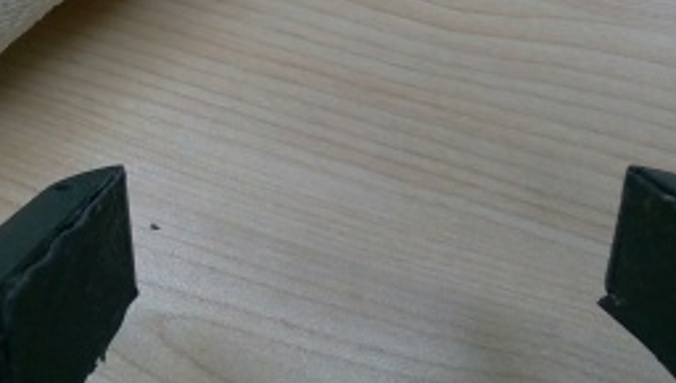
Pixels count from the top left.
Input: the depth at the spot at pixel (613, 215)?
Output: It's roughly 14.3 centimeters from the lens.
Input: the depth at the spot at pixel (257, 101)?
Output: It's roughly 15.5 centimeters from the lens.
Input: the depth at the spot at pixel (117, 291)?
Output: It's roughly 8.8 centimeters from the lens.
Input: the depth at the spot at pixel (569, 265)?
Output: It's roughly 13.6 centimeters from the lens.
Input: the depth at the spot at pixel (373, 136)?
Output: It's roughly 15.1 centimeters from the lens.
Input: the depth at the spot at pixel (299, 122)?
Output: It's roughly 15.2 centimeters from the lens.
